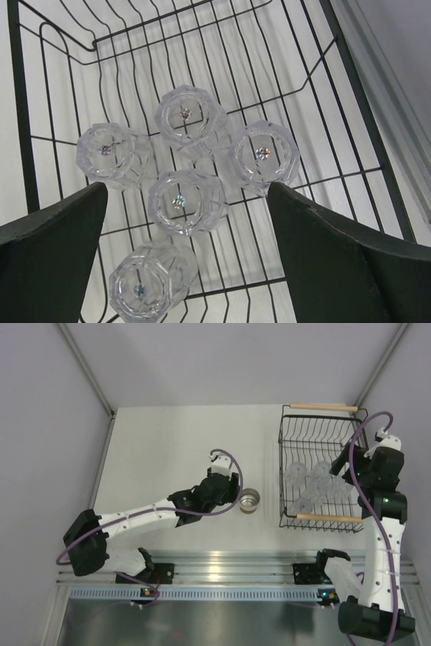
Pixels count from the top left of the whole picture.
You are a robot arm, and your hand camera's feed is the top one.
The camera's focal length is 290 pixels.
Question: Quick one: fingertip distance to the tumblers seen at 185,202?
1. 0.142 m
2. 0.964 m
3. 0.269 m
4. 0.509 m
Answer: 1

